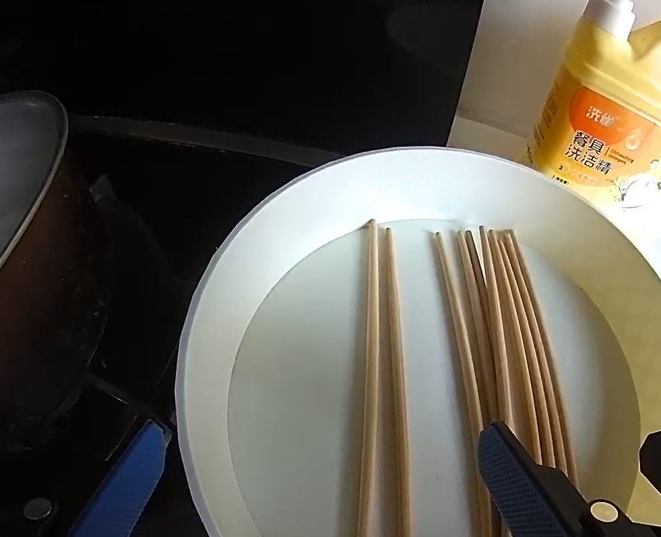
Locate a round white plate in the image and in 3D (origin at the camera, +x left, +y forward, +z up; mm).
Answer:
[214, 331], at (55, 189, -30)

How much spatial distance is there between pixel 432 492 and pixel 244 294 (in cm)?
14.3

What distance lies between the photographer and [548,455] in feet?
0.614

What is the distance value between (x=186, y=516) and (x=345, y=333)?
0.448 ft

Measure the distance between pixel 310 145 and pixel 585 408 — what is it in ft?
0.957

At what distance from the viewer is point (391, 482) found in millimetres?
183

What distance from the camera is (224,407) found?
0.196 metres

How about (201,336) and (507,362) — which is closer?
(201,336)

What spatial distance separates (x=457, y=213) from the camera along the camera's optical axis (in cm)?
28.1

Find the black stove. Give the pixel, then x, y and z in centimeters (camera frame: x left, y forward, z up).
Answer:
(187,163), at (12.8, 35.1, 9.7)

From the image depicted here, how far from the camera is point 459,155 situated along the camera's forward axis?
24.9 cm

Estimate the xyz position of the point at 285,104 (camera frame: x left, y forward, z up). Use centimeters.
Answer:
(3.6, 32.2, 13.6)

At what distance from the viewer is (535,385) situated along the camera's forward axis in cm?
21.3

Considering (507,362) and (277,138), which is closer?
(507,362)

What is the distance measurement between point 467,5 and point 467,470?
276 millimetres

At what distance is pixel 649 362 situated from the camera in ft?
0.684

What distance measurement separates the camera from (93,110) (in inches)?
15.01

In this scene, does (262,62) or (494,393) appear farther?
(262,62)

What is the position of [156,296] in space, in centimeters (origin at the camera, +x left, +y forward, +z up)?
(10.5, 23.5, -1.6)
